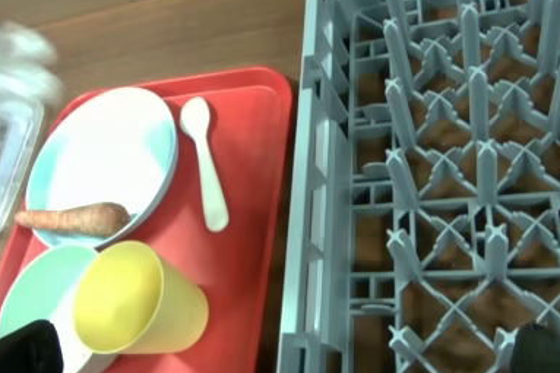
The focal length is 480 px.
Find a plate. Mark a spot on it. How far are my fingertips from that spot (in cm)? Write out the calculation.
Where the fingertips would meet: at (285, 345), depth ~ 9.5 cm
Plate: at (107, 158), depth ~ 50.3 cm
Forward = object depth - fingertip depth = 50.3 - 9.5 = 40.8 cm
Right of the fingertips ~ -19.0 cm
Down from the fingertips ~ -4.8 cm
Distance = sqrt(forward**2 + right**2 + down**2) = sqrt(40.8**2 + (-19.0)**2 + (-4.8)**2) = 45.3 cm
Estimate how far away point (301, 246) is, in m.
0.278
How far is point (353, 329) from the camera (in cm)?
33.5
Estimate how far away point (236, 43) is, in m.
0.519
